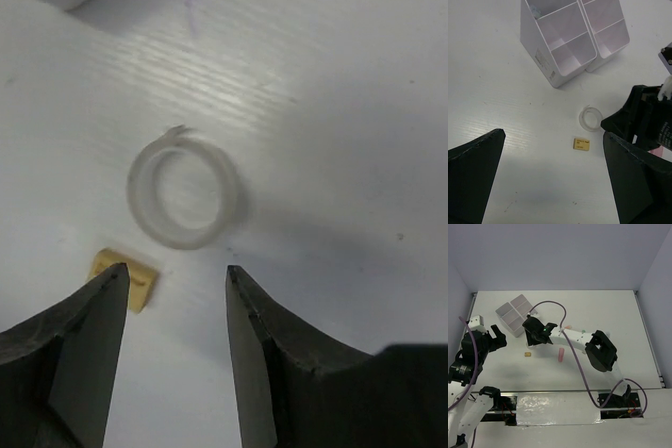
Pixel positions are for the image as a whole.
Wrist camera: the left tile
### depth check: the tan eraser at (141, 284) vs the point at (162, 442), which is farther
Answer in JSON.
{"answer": "point at (162, 442)"}

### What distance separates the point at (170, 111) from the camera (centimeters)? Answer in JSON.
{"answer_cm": 19.6}

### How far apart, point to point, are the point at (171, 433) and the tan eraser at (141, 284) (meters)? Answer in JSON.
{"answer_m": 0.096}

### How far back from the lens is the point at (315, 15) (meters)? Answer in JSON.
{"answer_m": 0.178}

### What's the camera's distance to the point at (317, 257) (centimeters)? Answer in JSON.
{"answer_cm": 20.1}

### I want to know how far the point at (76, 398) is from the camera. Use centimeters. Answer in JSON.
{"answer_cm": 8.5}

